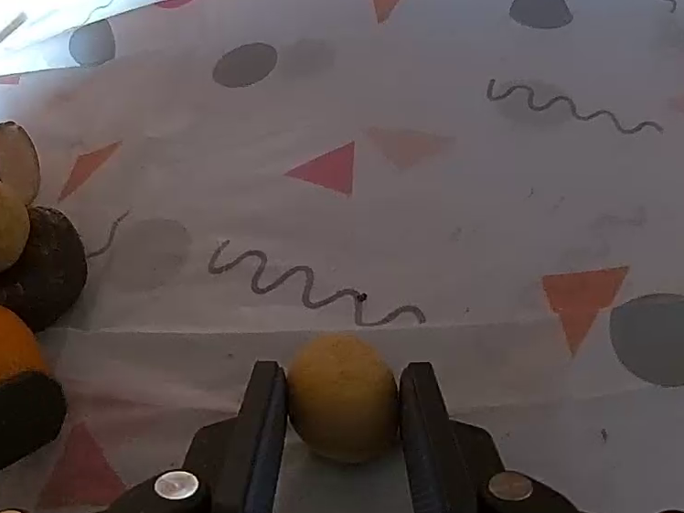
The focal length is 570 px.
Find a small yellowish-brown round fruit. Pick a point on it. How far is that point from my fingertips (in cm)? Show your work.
Where the fingertips would meet: pixel (346, 384), depth ≈ 12.9 cm
Small yellowish-brown round fruit: pixel (341, 384), depth ≈ 11.2 cm
Ahead = object depth − fingertip depth = 11.2 − 12.9 = -1.7 cm
Right of the fingertips ≈ -0.1 cm
Down from the fingertips ≈ -0.5 cm
Straight-line distance = √(ahead² + right² + down²) = √((-1.7)² + (-0.1)² + (-0.5)²) = 1.8 cm
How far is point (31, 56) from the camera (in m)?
0.288
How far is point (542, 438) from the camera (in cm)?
11.5
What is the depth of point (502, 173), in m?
0.178
